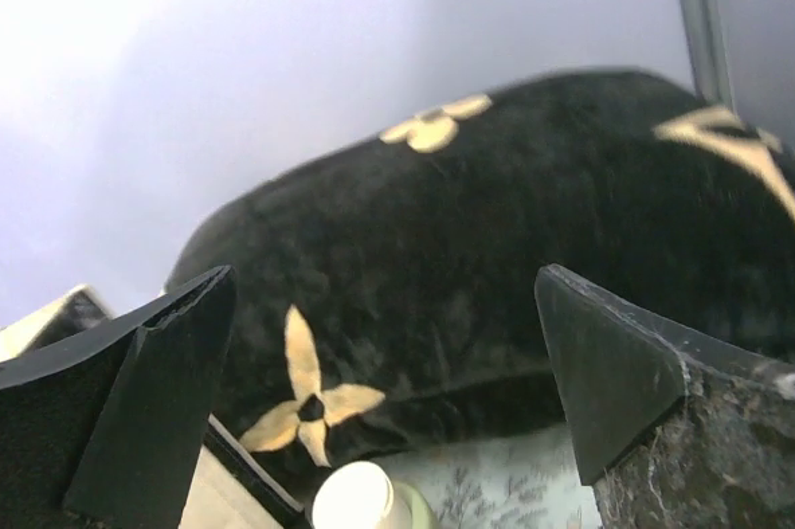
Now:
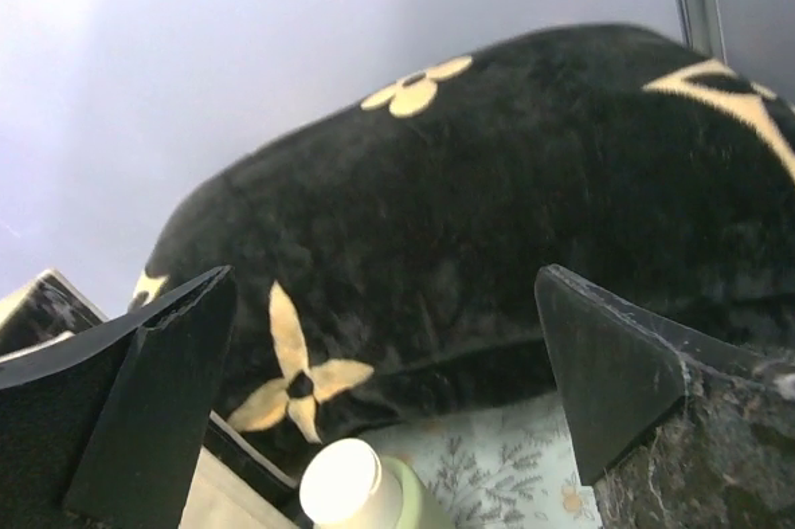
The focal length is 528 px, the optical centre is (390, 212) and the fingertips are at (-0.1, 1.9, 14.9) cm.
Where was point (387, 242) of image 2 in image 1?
[403, 271]
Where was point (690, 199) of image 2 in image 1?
[698, 241]
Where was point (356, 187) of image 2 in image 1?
[375, 217]
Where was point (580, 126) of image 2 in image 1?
[593, 168]
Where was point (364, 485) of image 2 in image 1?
[377, 506]
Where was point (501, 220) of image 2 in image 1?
[514, 255]
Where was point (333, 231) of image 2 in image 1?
[351, 259]
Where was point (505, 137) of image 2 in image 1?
[520, 175]
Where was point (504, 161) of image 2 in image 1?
[518, 198]
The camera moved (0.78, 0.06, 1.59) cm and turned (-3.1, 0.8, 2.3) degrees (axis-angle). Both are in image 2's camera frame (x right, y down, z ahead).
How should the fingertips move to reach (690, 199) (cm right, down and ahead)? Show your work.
Match in image 1: (698, 241)
Lens distortion: small
Without the rotation = (698, 241) rotated by (3.1, -0.8, -2.3) degrees = (688, 200)
Shift in x = 688 - 690 = -2 px, too small to triangulate
Estimated depth ~ 33.1 cm
Right of the camera ~ 19.1 cm
Down from the camera ~ -0.9 cm
From the fingertips = (right, down, depth) - fingertips = (19.1, -0.9, 33.1) - (-0.1, 1.9, 14.9) = (19.2, -2.8, 18.2) cm
Would the fingertips close on that exact spot? no
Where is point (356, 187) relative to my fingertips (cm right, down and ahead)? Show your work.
Match in image 1: (375, 217)
Lens distortion: small
Without the rotation = (375, 217) rotated by (3.1, -0.8, -2.3) degrees = (367, 189)
Shift in x = 367 - 356 = 11 px
Pixels from centre = 367 - 390 = -23 px
Depth = (focal length * move right - pixels from centre * move ahead) / shift = (528 * 0.78 - (-23) * 1.59) / 11 = (411.84 - (-36.57)) / 11 = 448.41 / 11 = 40.8 cm
Right of the camera = (x - centre x) * depth / focal length = (356 - 390) * 40.8 / 528 = -2.6 cm
Down from the camera = (y - centre y) * depth / focal length = (187 - 212) * 40.8 / 528 = -1.9 cm
From the fingertips = (right, down, depth) - fingertips = (-2.6, -1.9, 40.8) - (-0.1, 1.9, 14.9) = (-2.5, -3.8, 25.9) cm
Would the fingertips close on that exact spot? no
